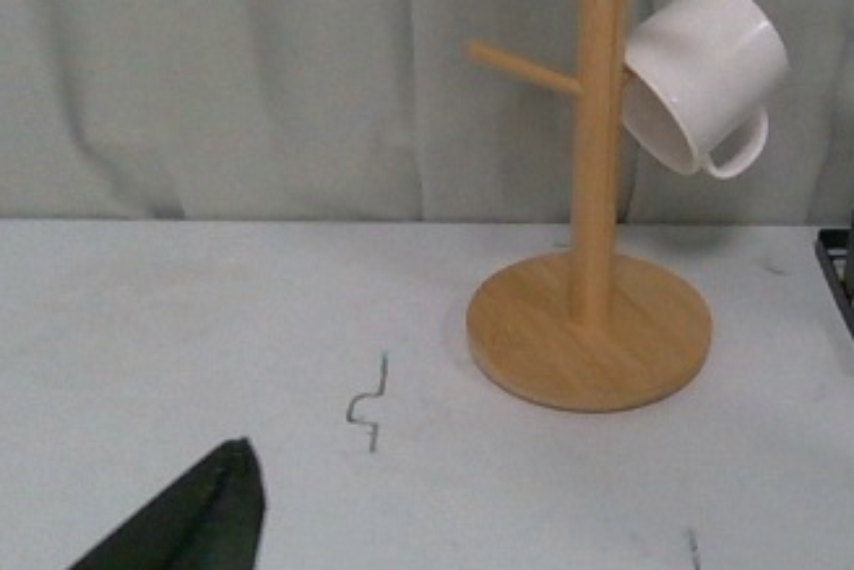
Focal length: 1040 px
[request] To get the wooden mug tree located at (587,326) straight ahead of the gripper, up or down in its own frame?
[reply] down
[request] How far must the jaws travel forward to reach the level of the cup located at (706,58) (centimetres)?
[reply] 36.6
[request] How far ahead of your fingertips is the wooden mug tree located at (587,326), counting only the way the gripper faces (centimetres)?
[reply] 35.4
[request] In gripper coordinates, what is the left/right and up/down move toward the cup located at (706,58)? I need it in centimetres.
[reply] right 6.0 / down 9.7
